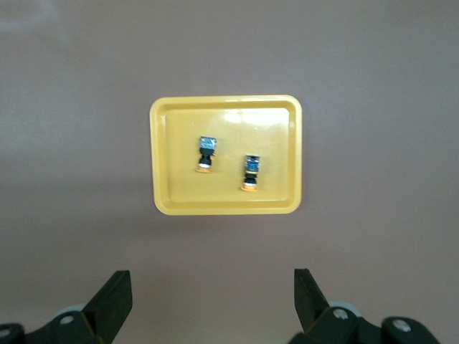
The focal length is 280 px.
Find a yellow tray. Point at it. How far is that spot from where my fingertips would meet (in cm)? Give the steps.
Where the fingertips would meet: at (212, 274), depth ~ 16.4 cm
Yellow tray: at (260, 125), depth ~ 63.7 cm
Ahead = object depth - fingertip depth = 63.7 - 16.4 = 47.3 cm
Right of the fingertips ~ 7.8 cm
Down from the fingertips ~ -16.8 cm
Distance = sqrt(ahead**2 + right**2 + down**2) = sqrt(47.3**2 + 7.8**2 + (-16.8)**2) = 50.8 cm
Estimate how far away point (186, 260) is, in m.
0.68
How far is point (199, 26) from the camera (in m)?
0.61
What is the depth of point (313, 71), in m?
0.62
